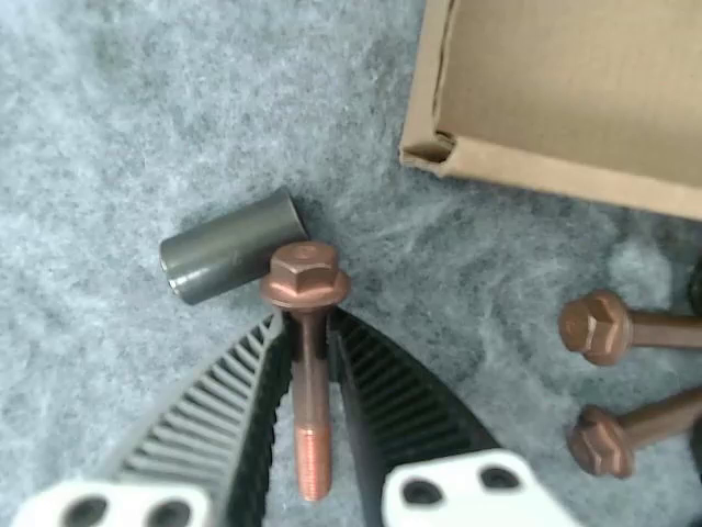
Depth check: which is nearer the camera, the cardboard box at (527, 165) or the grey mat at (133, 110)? The cardboard box.
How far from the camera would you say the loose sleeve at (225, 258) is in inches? 4.6 inches.
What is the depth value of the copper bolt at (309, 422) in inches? 4.8 inches.
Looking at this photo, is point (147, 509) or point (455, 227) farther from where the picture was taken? Point (455, 227).
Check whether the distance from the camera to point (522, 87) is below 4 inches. No.
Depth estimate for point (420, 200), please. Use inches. 5.2 inches.
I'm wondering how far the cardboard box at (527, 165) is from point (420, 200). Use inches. 1.5 inches.
